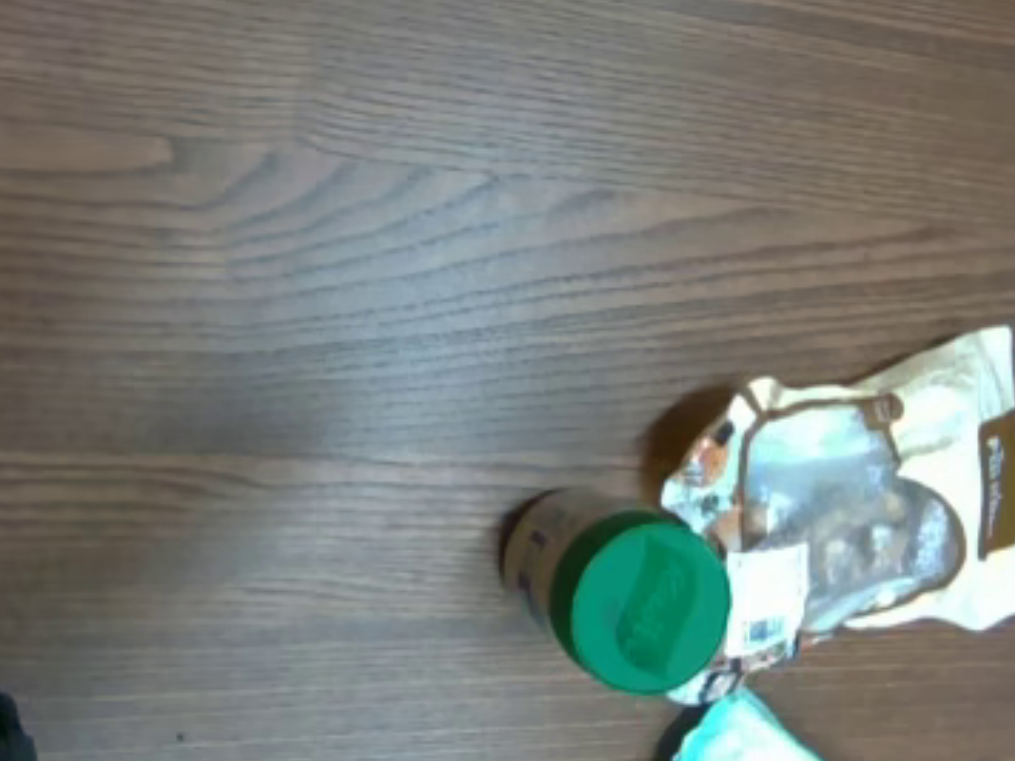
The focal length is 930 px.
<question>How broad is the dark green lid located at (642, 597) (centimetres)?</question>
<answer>6.6 cm</answer>
